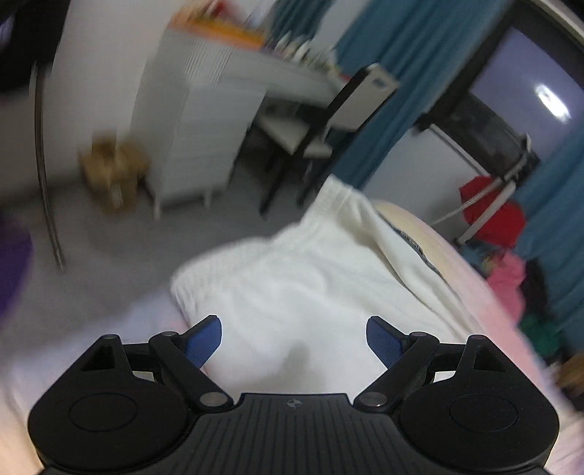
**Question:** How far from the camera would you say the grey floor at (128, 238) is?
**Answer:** Approximately 104.1 centimeters.

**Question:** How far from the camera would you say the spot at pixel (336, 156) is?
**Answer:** Approximately 164.0 centimeters.

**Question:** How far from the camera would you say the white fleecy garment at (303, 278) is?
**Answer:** Approximately 32.9 centimeters.

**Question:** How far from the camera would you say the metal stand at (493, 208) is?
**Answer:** Approximately 105.4 centimeters.

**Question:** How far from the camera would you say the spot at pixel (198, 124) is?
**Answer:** Approximately 92.6 centimeters.

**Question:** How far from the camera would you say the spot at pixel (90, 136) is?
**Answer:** Approximately 96.6 centimeters.

